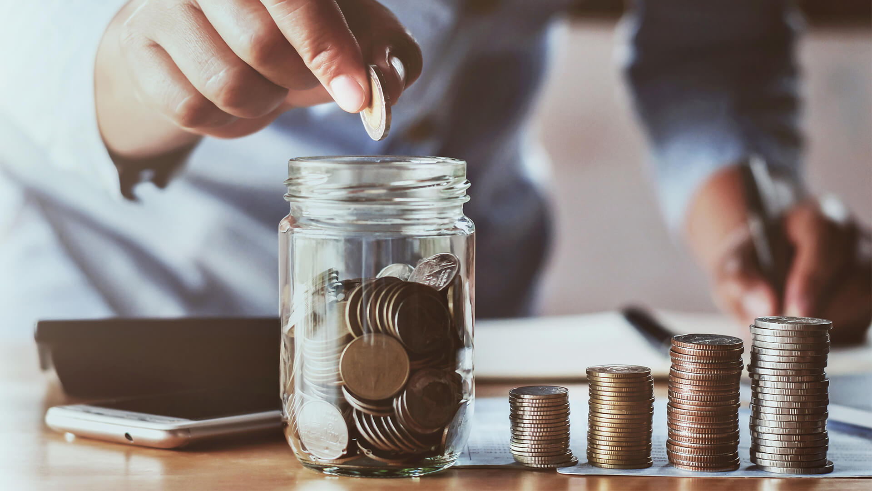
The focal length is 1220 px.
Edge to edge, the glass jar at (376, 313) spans 0.06 meters.
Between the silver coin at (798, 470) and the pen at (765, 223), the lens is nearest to the silver coin.
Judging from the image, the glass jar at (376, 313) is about 0.10 meters long.
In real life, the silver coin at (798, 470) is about 0.02 meters long.
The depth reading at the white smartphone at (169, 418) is 0.42 meters.
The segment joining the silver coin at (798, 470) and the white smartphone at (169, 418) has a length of 0.21 meters.
